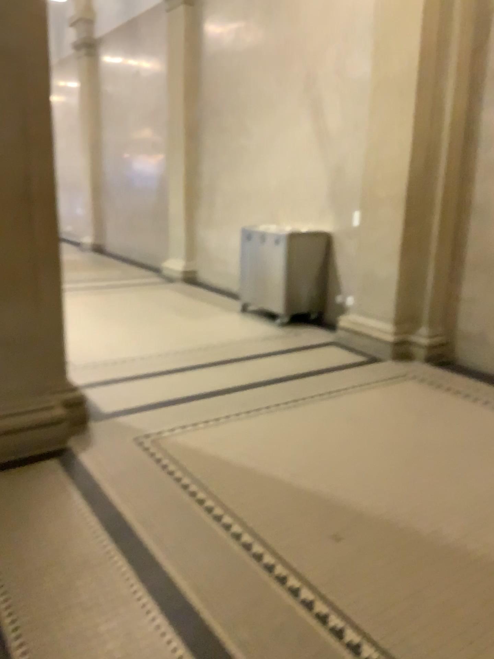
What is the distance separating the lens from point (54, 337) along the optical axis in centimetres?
319

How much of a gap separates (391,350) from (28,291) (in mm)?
3088

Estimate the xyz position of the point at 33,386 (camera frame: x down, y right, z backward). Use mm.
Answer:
(362, -1203, -3152)

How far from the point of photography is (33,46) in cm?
297

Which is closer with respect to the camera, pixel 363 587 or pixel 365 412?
pixel 363 587

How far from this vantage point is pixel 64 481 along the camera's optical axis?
9.17 ft

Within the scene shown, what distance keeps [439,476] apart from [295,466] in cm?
74

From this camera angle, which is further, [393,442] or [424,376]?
[424,376]

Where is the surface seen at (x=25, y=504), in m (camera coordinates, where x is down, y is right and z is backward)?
(0.85, -1.03, -2.60)

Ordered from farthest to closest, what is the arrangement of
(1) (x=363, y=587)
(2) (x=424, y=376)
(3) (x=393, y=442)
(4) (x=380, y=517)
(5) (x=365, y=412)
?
(2) (x=424, y=376) → (5) (x=365, y=412) → (3) (x=393, y=442) → (4) (x=380, y=517) → (1) (x=363, y=587)

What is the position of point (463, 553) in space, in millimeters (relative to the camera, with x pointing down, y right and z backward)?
(944, 887, -2275)

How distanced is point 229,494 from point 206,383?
61.2 inches

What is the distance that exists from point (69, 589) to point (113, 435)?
130cm

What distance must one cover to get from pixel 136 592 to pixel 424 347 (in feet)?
11.2

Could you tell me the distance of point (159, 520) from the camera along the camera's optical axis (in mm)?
2479

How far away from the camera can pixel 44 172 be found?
312 centimetres

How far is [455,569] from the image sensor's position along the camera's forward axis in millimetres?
2186

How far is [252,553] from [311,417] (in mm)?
1449

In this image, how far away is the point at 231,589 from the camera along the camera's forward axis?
206cm

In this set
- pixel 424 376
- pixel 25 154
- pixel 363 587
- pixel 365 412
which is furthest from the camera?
pixel 424 376

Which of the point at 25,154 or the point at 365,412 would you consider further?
the point at 365,412

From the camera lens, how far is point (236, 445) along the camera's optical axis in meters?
3.19

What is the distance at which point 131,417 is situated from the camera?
3572mm
